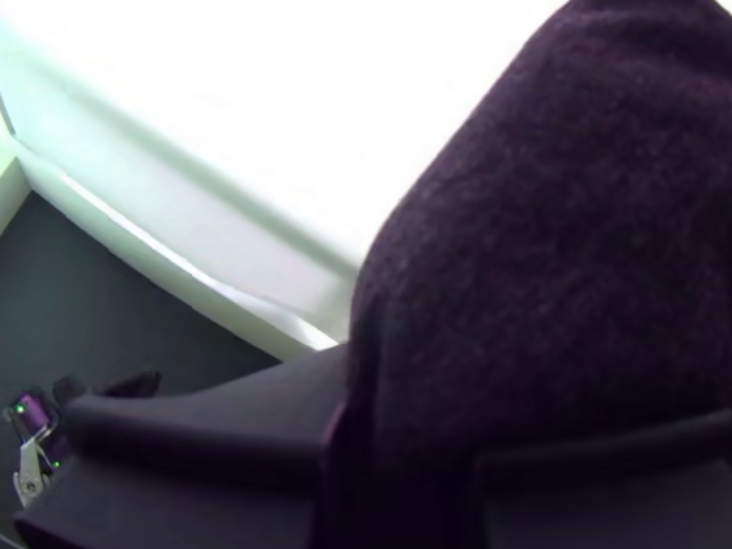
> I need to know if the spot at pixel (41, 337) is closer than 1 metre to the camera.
no
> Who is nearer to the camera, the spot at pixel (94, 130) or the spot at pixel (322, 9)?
Pretty sure it's the spot at pixel (322, 9).
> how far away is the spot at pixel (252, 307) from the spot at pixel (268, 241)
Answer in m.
My estimate is 0.527 metres.
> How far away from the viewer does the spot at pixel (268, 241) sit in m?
About 0.817 metres from the camera.
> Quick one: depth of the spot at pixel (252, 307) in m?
I'd say 1.295 metres.
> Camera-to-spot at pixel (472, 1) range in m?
Roughly 0.272 metres from the viewpoint.
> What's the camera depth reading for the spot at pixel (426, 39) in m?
0.318 metres.
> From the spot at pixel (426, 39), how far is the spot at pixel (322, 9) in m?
Around 0.095 metres, point to point.
